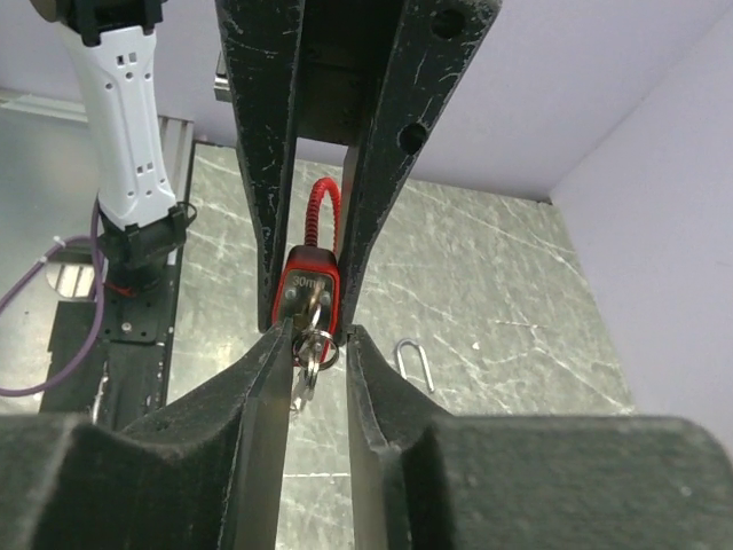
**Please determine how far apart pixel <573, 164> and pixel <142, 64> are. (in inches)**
about 32.6 in

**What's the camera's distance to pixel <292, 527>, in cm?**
about 53.7 cm

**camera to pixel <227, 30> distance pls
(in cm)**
about 11.6 cm

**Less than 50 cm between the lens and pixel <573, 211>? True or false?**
false

